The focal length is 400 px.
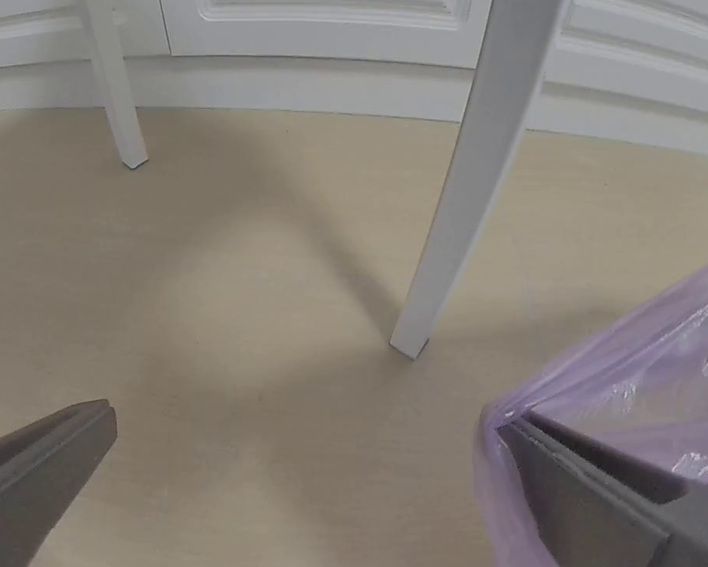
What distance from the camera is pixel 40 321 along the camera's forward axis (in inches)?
11.60

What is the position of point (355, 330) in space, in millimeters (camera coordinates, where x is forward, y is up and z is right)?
(332, -38, 1)

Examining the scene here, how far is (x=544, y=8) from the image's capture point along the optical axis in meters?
0.109

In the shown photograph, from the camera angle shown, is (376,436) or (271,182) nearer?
(376,436)

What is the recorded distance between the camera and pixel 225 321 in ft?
1.059

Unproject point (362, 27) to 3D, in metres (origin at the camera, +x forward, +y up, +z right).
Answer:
(0.391, 0.281, 0.016)

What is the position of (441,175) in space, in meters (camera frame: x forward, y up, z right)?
(0.450, 0.122, 0.102)

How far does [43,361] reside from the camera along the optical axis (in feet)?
0.907

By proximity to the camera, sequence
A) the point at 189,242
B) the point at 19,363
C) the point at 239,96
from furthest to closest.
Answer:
the point at 239,96 → the point at 189,242 → the point at 19,363

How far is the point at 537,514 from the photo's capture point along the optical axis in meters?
0.080

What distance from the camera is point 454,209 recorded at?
0.631 ft

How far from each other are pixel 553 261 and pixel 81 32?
0.613 m

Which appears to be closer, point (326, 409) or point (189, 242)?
point (326, 409)

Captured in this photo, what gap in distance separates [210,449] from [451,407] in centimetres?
17.7

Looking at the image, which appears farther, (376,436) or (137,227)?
(137,227)

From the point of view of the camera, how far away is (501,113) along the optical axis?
0.474 feet

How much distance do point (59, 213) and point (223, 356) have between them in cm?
26.2

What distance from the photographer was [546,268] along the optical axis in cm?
38.8

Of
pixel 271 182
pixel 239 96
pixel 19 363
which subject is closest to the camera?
pixel 19 363

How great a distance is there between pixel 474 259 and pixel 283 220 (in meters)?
0.190

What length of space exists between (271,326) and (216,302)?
0.175ft

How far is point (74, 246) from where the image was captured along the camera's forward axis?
1.127ft

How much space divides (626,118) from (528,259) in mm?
315
